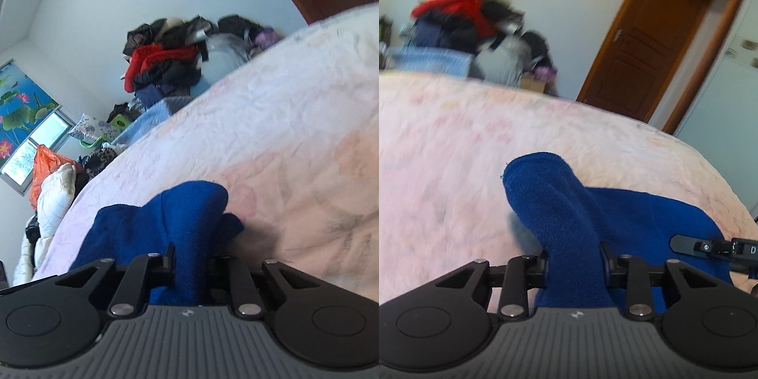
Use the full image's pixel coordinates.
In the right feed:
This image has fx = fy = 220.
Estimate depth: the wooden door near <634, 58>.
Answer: Around 74 in.
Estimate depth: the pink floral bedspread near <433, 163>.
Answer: Around 8 in.
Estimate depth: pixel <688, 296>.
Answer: Around 2 in.
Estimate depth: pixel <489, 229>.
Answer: Around 7 in.
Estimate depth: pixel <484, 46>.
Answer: Around 49 in.
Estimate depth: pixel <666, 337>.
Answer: Around 2 in.
